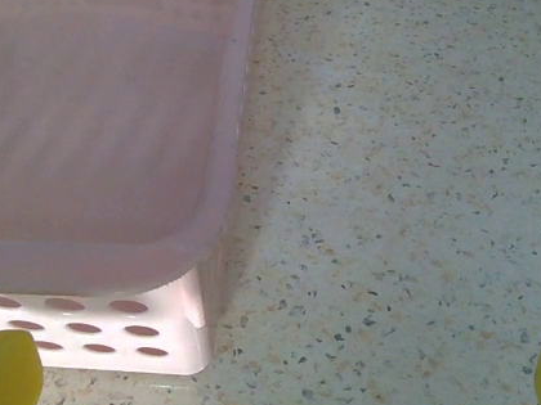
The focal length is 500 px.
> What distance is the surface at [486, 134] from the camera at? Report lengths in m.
~0.23m.
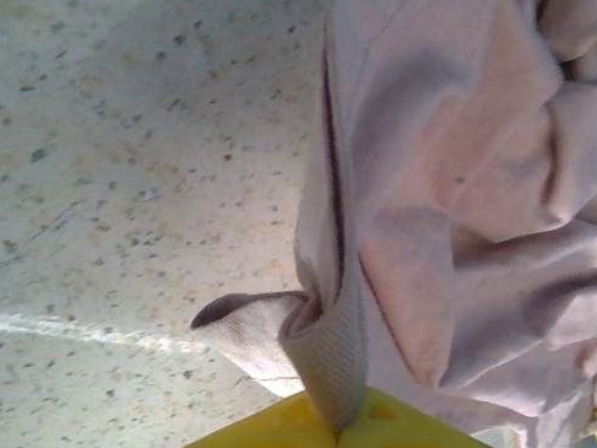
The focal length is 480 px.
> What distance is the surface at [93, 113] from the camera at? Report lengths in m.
~0.13m.
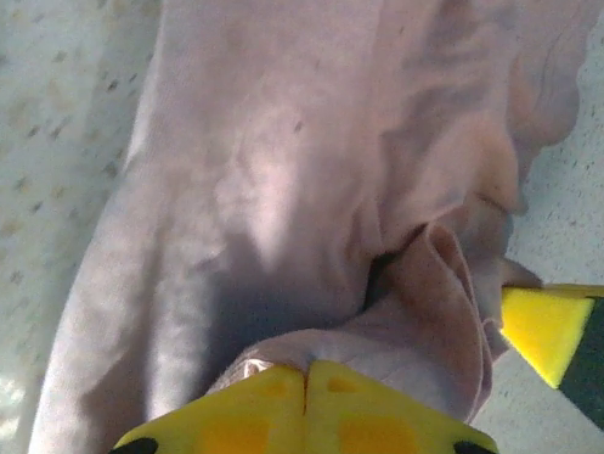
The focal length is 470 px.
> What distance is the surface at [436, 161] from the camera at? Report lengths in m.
~0.18m.
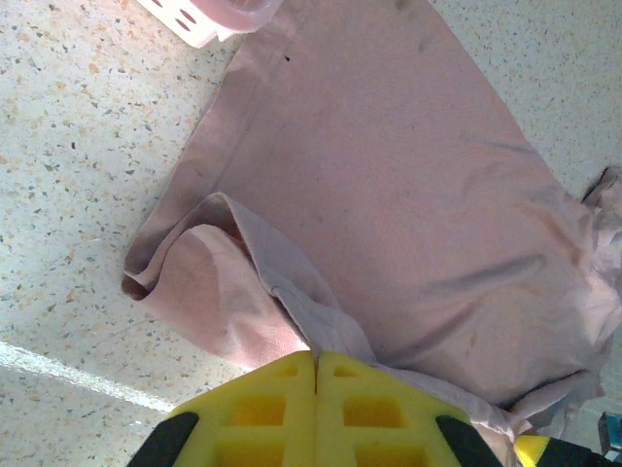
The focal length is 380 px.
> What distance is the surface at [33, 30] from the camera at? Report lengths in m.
~0.17m.
